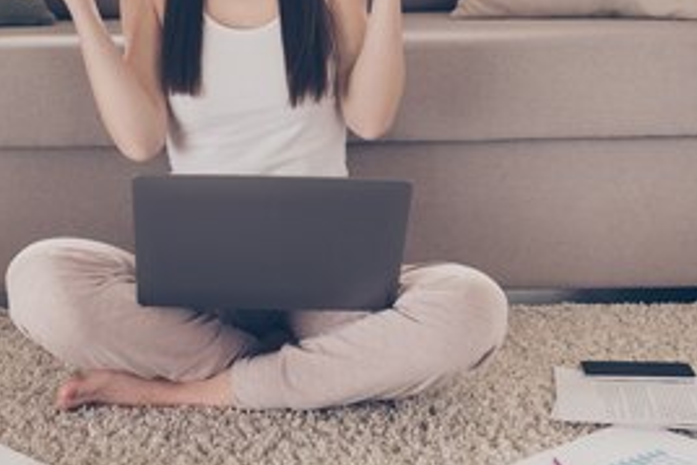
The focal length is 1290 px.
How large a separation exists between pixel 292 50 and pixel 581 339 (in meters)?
0.64

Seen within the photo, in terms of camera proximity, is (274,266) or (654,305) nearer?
(274,266)

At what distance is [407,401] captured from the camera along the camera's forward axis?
171cm

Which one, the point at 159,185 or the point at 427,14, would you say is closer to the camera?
the point at 159,185

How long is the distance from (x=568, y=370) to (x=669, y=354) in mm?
195

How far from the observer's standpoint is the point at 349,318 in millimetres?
1681

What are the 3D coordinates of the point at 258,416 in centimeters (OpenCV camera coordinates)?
(-11, 23, 165)

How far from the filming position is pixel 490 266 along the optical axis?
2.13 meters

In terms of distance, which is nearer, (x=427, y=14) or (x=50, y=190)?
(x=50, y=190)

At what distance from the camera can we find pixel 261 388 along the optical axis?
1650 millimetres

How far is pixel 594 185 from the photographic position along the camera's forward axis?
2127 millimetres

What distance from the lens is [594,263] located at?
2.16 m

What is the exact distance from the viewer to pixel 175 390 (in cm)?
167

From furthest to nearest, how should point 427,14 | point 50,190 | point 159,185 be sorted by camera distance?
point 427,14 > point 50,190 > point 159,185

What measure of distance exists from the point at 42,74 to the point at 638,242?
3.25 feet

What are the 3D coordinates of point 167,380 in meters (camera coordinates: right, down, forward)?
(-0.24, 0.19, 1.69)

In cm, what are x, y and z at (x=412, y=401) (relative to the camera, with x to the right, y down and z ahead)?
(8, 22, 172)

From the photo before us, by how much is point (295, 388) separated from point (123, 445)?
0.23m

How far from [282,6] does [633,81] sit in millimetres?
649

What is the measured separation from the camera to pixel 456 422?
166cm

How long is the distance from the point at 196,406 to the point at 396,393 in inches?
10.0

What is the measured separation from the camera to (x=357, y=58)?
177cm

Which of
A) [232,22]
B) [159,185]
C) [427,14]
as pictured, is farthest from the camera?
[427,14]
